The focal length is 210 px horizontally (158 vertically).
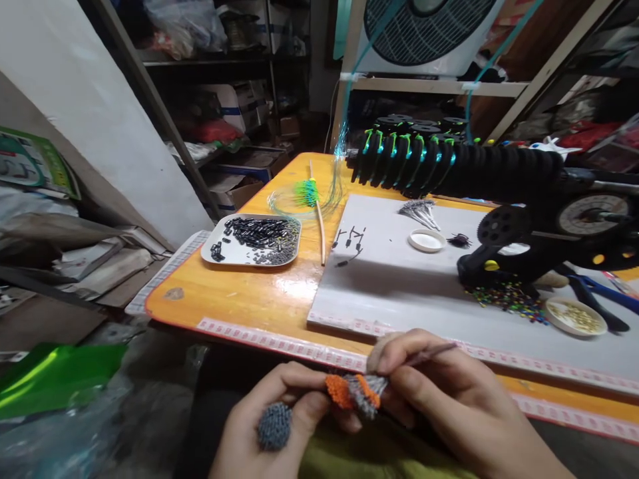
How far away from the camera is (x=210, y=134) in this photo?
97.7 centimetres

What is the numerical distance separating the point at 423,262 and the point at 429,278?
0.032 meters

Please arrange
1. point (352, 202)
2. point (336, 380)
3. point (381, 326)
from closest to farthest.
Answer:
point (336, 380), point (381, 326), point (352, 202)

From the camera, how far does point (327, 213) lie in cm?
41.3

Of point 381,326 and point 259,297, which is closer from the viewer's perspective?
point 381,326

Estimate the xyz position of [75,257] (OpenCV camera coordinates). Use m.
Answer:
(-0.739, 0.072, 0.614)

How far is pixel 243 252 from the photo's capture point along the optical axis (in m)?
0.314

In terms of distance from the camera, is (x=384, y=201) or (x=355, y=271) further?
(x=384, y=201)

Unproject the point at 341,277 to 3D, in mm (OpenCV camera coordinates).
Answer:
(29, 66, 277)

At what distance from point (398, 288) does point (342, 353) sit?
0.385 ft

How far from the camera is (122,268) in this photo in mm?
756

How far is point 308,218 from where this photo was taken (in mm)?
394

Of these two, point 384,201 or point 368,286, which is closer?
point 368,286

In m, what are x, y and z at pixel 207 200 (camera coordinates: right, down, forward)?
(-0.524, -0.244, 0.968)

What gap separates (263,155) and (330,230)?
1257mm

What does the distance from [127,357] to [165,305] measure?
81.1 centimetres

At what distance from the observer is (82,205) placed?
0.648m

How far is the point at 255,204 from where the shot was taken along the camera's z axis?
1.348 feet

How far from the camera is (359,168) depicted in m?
0.192

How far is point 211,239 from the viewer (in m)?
0.320

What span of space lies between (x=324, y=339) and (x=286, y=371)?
8.3 centimetres

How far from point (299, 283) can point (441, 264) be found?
20.2cm

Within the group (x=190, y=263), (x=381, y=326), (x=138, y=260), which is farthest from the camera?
(x=138, y=260)
